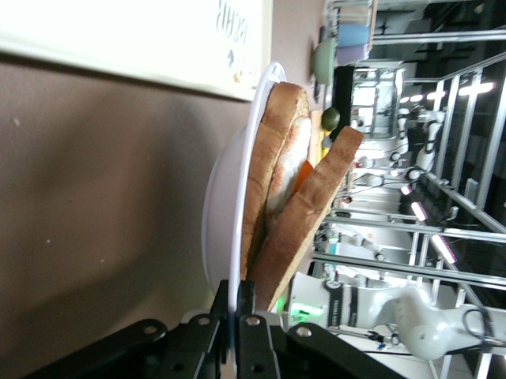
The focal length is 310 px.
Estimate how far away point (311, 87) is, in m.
0.948
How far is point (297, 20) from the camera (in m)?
0.636
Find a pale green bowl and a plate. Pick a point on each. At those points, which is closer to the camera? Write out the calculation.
Pale green bowl: at (322, 55), depth ≈ 87.4 cm
Plate: at (224, 203), depth ≈ 15.3 cm
Comparison: 15.3 < 87.4
Closer: plate
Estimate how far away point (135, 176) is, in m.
0.182
